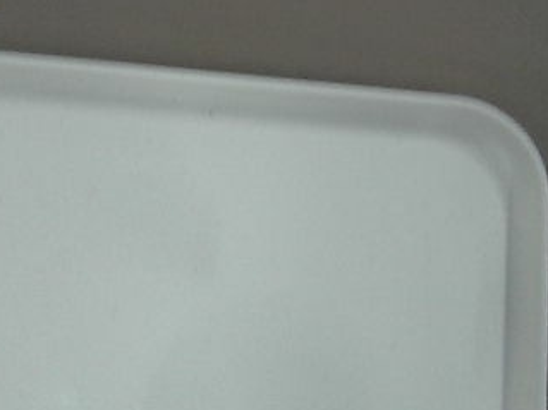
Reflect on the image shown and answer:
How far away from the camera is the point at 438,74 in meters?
0.28

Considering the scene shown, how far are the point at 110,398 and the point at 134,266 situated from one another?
42mm

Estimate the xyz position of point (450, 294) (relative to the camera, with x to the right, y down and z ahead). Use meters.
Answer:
(0.061, 0.031, 0.274)

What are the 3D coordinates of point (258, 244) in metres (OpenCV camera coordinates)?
(-0.005, 0.013, 0.273)

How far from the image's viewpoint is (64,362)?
266 mm

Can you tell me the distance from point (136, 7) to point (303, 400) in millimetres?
146

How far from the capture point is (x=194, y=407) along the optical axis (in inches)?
10.52

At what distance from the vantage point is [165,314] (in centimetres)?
26.9

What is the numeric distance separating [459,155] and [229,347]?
10.3 centimetres

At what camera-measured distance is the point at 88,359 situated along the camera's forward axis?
26.7 centimetres

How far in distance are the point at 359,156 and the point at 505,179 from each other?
0.05 m

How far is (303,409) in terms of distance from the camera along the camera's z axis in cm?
26.9

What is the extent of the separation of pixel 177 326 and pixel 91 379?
31 mm

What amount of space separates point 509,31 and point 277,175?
103 millimetres

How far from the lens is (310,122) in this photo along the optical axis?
0.909 ft

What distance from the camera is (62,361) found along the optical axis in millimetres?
266

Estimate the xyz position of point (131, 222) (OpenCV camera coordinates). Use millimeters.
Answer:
(-47, 5, 271)

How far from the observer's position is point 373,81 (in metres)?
0.28
